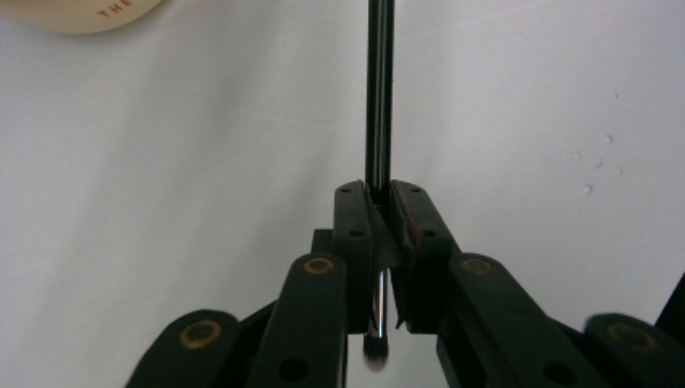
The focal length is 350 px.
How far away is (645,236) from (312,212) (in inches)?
5.68

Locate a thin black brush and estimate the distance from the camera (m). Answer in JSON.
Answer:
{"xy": [380, 89], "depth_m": 0.086}

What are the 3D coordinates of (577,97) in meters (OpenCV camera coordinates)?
(0.098, -0.040, 0.146)

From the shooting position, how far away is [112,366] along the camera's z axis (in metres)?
0.16

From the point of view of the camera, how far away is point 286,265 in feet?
0.51

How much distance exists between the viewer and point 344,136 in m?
0.15

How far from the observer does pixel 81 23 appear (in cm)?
12.6

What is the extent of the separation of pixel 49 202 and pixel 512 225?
203 millimetres

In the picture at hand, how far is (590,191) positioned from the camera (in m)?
0.15

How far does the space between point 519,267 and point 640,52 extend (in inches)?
4.00

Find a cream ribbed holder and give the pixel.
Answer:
[99, 12]

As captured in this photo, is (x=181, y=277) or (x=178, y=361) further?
(x=181, y=277)

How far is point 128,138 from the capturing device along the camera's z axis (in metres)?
0.15

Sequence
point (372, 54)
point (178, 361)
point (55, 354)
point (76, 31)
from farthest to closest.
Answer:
1. point (55, 354)
2. point (76, 31)
3. point (372, 54)
4. point (178, 361)

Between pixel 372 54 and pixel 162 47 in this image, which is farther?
pixel 162 47

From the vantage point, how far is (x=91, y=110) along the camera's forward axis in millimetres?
149

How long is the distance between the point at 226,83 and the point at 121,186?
6.5 cm

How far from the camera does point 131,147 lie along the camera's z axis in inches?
5.93

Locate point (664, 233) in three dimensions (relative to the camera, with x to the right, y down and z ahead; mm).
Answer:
(139, 17, 150)
